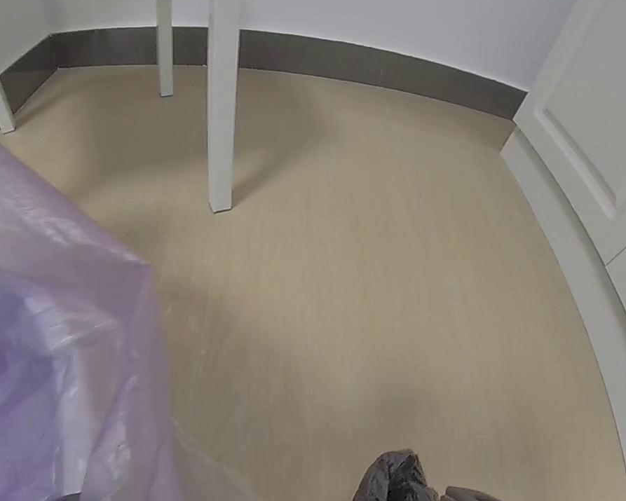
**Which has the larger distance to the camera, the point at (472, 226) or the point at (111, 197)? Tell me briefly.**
The farther one is the point at (472, 226).

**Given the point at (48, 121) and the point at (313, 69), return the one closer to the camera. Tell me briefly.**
Looks like the point at (48, 121).

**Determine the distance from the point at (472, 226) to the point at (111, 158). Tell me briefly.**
Approximately 60.8 centimetres.

